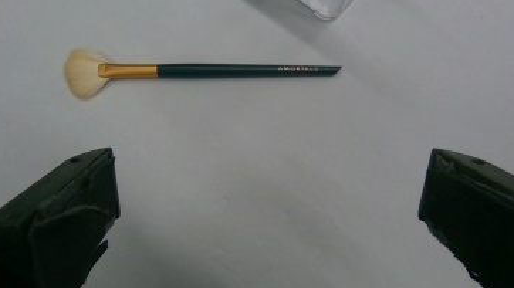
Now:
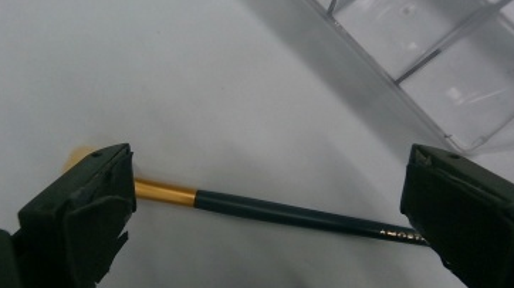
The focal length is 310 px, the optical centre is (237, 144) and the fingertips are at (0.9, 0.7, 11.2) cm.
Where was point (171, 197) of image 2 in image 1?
[140, 73]
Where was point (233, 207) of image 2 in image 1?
[183, 71]
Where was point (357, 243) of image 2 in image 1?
[270, 83]
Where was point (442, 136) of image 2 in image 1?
[311, 12]
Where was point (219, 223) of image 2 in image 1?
[176, 86]
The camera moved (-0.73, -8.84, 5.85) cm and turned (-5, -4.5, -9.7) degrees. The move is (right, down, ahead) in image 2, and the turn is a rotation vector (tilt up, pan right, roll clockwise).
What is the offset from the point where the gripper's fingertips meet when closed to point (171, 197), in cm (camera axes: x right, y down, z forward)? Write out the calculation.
In image 1: (140, 73)
Lens distortion: small
Without the rotation = (140, 73) rotated by (5, 4.5, 9.7) degrees = (179, 32)
Disparity in y = 32 - 197 = -165 px
Pixels from centre = 32 - 144 = -112 px
Depth = (focal length * move down - pixels from centre * move ahead) / disparity = (310 * (-8.84) - (-112) * 5.85) / (-165) = (-2740.4 - (-655.2)) / (-165) = -2085.2 / (-165) = 12.6 cm
Right of the camera = (x - centre x) * depth / focal length = (171 - 237) * 12.6 / 310 = -2.7 cm
Down from the camera = (y - centre y) * depth / focal length = (197 - 144) * 12.6 / 310 = 2.2 cm
From the fingertips = (right, down, depth) - fingertips = (-2.7, 2.2, 12.6) - (0.9, 0.7, 11.2) = (-3.6, 1.5, 1.4) cm
Is that point where the fingertips would close? no
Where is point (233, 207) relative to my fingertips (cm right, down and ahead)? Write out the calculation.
In image 1: (183, 71)
Lens distortion: small
Without the rotation = (183, 71) rotated by (5, 4.5, 9.7) degrees = (222, 36)
Disparity in y = 36 - 207 = -171 px
Pixels from centre = 36 - 144 = -108 px
Depth = (focal length * move down - pixels from centre * move ahead) / disparity = (310 * (-8.84) - (-108) * 5.85) / (-171) = (-2740.4 - (-631.8)) / (-171) = -2108.6 / (-171) = 12.3 cm
Right of the camera = (x - centre x) * depth / focal length = (233 - 237) * 12.3 / 310 = -0.2 cm
Down from the camera = (y - centre y) * depth / focal length = (207 - 144) * 12.3 / 310 = 2.5 cm
From the fingertips = (right, down, depth) - fingertips = (-0.2, 2.5, 12.3) - (0.9, 0.7, 11.2) = (-1.1, 1.8, 1.1) cm
Is that point where the fingertips would close? no
